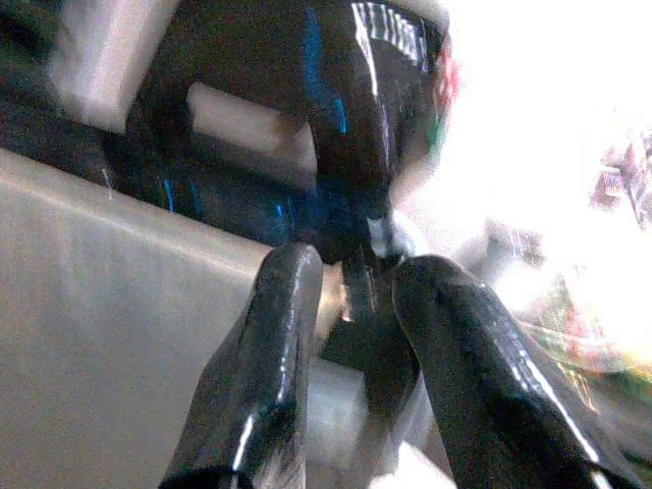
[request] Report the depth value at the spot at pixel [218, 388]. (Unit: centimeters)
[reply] 6.1 centimeters.
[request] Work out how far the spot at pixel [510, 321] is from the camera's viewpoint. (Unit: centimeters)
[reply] 6.8 centimeters.
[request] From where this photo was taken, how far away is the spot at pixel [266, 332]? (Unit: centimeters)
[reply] 6.5 centimeters.
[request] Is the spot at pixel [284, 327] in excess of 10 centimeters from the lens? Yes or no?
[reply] No.
